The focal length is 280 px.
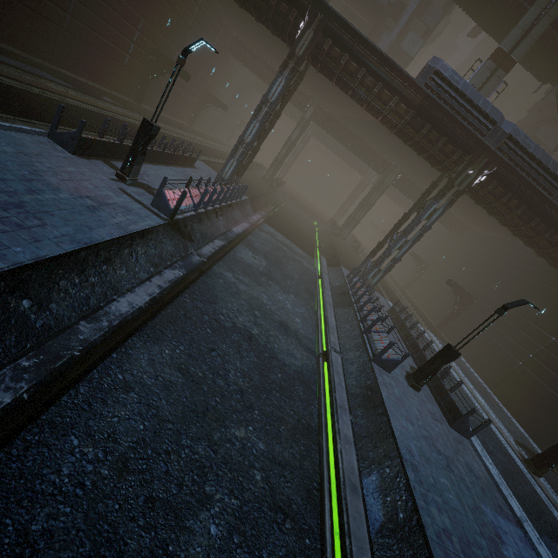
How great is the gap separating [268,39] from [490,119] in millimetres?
22531

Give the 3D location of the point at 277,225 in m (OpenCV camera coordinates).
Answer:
(-0.13, -5.30, 27.59)

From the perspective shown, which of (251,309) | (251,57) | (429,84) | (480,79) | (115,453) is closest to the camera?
(115,453)

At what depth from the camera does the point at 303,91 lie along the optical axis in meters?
36.2

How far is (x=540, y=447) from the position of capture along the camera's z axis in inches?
699

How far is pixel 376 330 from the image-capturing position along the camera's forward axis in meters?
14.3

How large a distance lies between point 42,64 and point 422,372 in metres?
27.1

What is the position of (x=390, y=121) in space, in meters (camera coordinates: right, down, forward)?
(7.41, -10.50, 18.61)

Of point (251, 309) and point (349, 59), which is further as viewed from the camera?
point (349, 59)

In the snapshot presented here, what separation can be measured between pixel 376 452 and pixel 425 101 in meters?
19.4

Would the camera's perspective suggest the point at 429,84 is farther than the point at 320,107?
No

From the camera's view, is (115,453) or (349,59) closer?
(115,453)

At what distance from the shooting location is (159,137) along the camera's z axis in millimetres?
21016

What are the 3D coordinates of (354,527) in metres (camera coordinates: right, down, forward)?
(1.51, 4.99, 5.60)

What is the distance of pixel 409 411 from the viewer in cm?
1041

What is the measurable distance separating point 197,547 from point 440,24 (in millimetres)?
82059

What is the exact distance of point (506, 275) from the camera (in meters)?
27.8

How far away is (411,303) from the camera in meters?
33.6

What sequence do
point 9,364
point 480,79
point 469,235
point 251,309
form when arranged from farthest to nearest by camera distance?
point 469,235, point 480,79, point 251,309, point 9,364

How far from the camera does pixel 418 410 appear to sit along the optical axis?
11.0 meters

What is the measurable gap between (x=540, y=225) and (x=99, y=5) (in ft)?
108

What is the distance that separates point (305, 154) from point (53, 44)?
5837 cm

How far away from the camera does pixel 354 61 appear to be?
17.3 m
